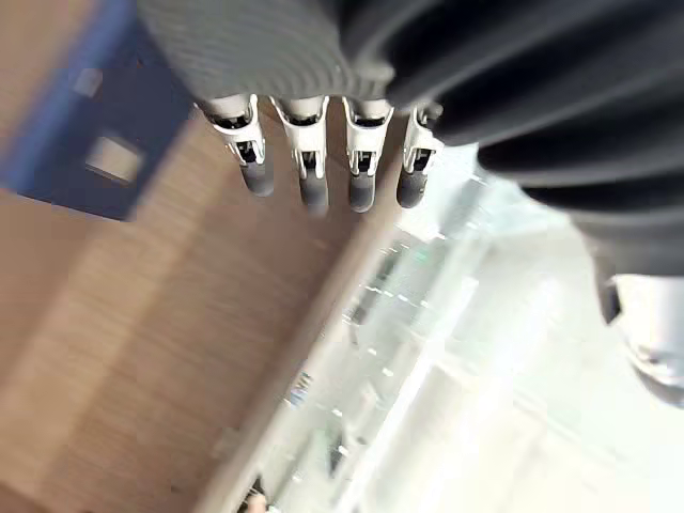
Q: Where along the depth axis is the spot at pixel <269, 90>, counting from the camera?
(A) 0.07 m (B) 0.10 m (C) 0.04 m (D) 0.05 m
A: (B) 0.10 m
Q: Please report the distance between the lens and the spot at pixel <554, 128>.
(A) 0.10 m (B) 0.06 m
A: (B) 0.06 m
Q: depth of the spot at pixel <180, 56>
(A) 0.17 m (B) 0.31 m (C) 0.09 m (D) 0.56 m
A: (C) 0.09 m
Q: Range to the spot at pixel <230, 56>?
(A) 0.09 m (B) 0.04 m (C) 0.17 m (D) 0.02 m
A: (A) 0.09 m
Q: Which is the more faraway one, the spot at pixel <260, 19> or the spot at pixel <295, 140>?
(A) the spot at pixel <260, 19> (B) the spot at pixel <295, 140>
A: (B) the spot at pixel <295, 140>
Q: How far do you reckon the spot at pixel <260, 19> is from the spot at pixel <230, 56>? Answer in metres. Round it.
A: 0.02 m
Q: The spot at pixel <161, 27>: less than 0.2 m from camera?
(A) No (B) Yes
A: (B) Yes
